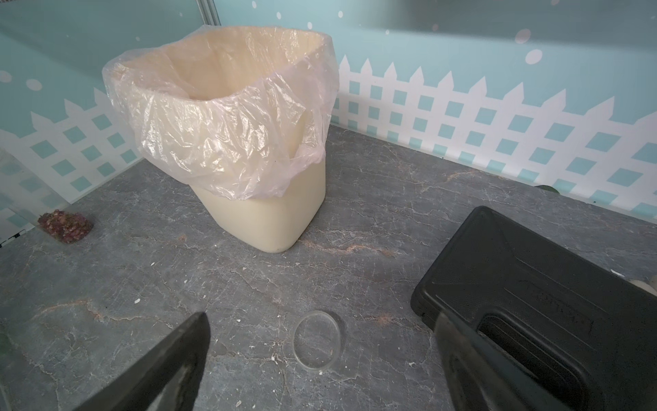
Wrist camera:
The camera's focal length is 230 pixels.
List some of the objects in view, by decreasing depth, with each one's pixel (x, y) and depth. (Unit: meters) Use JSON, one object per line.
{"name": "black plastic tool case", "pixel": [587, 335], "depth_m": 0.240}
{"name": "clear plastic bag", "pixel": [231, 113], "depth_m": 0.186}

